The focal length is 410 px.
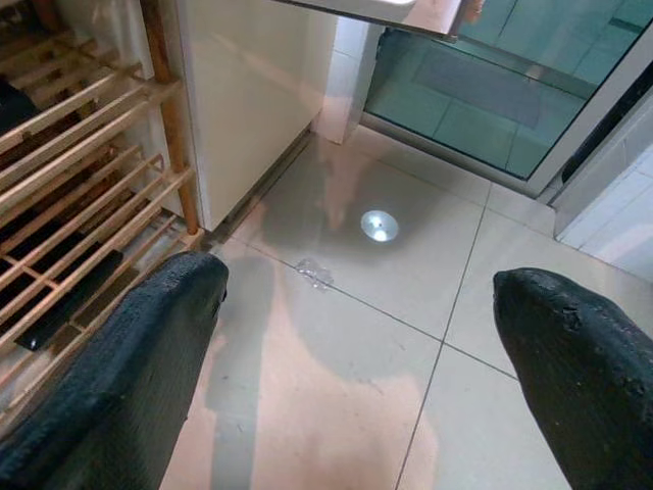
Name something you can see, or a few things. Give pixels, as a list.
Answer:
- glass door (490, 91)

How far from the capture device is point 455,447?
0.781 metres

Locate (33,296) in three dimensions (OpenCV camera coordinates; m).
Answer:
(-0.415, 0.079, 0.582)

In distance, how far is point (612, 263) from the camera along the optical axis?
3.604ft

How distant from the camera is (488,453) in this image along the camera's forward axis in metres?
0.779

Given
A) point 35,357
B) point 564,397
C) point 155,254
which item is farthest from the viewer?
point 155,254

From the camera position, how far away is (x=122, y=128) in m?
0.581

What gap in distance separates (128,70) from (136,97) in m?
0.036

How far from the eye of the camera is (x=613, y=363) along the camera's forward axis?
6.3 centimetres

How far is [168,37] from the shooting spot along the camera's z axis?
55.1 cm

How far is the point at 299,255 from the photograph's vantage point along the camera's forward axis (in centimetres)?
98.4

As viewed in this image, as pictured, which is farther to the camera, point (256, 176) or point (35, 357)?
point (256, 176)

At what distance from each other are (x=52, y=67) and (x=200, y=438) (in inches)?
24.85

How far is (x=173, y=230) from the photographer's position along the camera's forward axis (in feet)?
2.890

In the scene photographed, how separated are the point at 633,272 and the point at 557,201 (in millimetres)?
263

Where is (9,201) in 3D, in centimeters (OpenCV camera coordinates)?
(-35.6, -4.3, 46.2)

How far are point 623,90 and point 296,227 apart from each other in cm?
83.6

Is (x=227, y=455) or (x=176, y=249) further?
(x=176, y=249)
